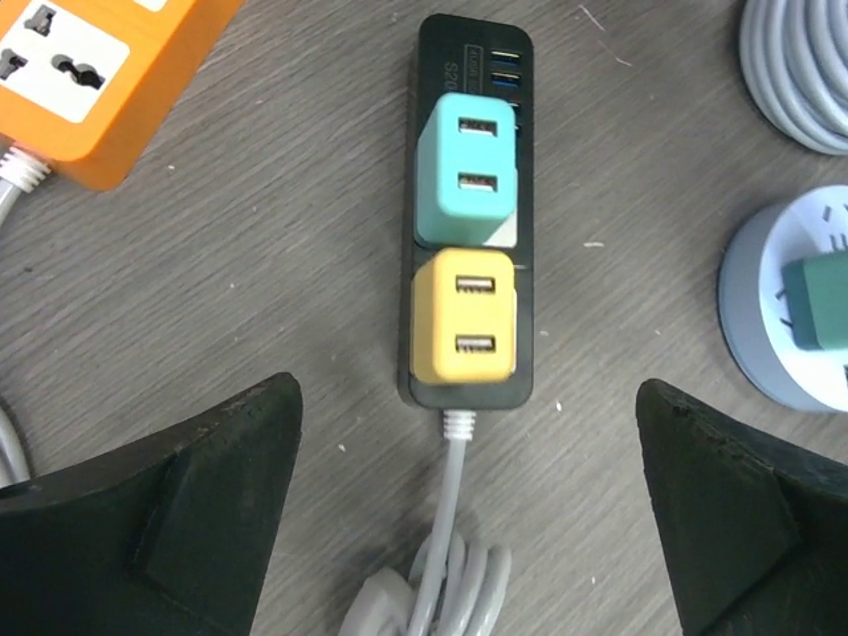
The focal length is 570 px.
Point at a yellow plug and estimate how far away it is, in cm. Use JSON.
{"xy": [463, 290], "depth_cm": 17.2}
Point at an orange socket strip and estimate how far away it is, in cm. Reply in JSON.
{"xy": [73, 69], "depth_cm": 19.9}
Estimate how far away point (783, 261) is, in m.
0.257
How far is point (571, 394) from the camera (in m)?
0.258
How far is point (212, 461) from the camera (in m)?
0.099
